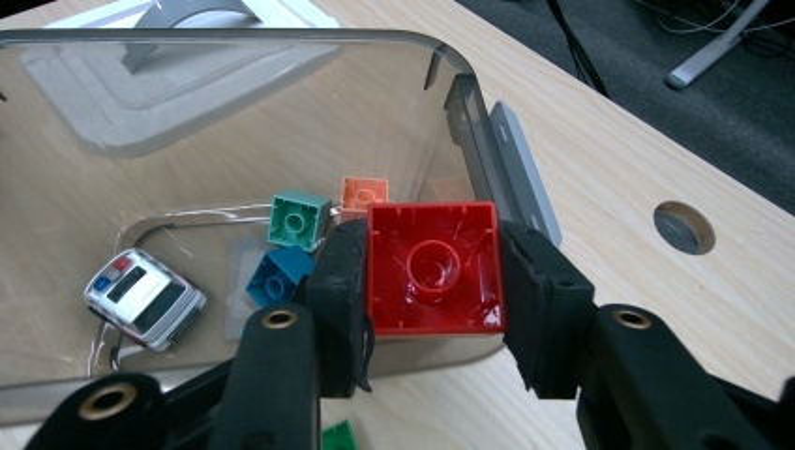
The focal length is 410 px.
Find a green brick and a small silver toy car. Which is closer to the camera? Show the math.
Green brick: at (299, 220), depth ≈ 26.9 cm
Small silver toy car: at (143, 299), depth ≈ 21.2 cm
Comparison: 21.2 < 26.9
Answer: small silver toy car
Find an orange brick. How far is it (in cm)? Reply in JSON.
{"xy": [364, 194], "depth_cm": 27.8}
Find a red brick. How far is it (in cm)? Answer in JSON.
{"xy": [434, 267], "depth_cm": 9.6}
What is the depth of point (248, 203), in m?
0.294
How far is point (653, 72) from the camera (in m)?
1.463
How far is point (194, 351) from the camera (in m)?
0.240
